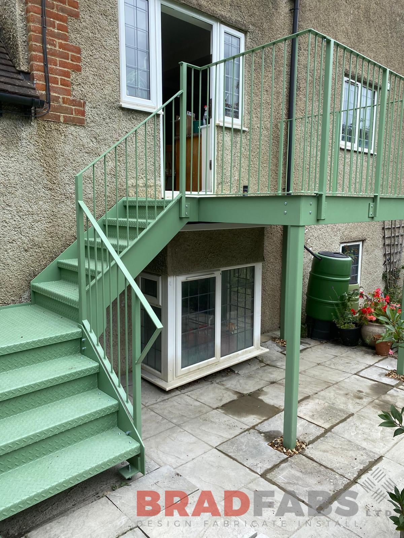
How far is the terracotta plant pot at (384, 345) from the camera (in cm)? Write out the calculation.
Opposite edges: (380, 335), (380, 356)
Actual size ≈ 28.6 cm
Size in pixels = 356 - 335 = 21 px
Focal length ≈ 390 px
Distance = focal length * actual size / size in pixels = 390 * 28.6 / 21 = 531.1 cm
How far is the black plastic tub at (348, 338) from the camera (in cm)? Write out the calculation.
Opposite edges: (338, 335), (360, 335)
Actual size ≈ 31.8 cm
Size in pixels = 360 - 338 = 22 px
Distance = focal length * actual size / size in pixels = 390 * 31.8 / 22 = 563.7 cm
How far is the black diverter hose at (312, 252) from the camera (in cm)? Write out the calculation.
Opposite edges: (303, 246), (322, 259)
Actual size ≈ 33.7 cm
Size in pixels = sqrt((322 - 303)^2 + (259 - 246)^2) = 23 px
Distance = focal length * actual size / size in pixels = 390 * 33.7 / 23 = 571.4 cm
